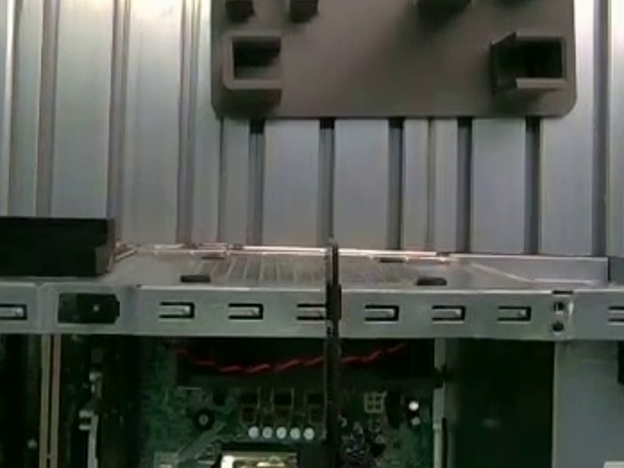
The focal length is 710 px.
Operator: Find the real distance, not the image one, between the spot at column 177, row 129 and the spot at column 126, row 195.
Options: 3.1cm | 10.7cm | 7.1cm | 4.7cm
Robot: 4.7cm
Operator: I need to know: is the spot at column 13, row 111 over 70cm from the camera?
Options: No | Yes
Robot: No
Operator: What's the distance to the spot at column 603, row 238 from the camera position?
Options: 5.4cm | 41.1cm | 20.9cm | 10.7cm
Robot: 41.1cm
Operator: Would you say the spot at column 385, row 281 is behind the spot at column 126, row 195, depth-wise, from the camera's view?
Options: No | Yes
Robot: No
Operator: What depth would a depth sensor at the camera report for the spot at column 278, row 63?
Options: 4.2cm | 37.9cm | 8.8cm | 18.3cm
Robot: 37.9cm
